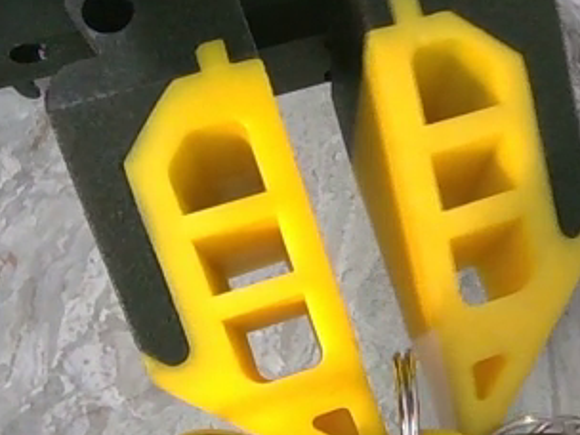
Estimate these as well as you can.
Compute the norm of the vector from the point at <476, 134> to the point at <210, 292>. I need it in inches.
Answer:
~1.6 in
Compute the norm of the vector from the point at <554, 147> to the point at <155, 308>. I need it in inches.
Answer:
~2.2 in
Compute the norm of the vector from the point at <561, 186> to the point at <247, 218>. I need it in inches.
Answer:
~1.7 in
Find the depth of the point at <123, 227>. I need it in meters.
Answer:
Its depth is about 0.095 m.
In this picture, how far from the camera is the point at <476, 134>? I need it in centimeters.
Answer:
I'd say 9.6 cm.
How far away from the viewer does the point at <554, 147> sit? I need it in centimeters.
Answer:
The camera is 9.8 cm from the point at <554, 147>.
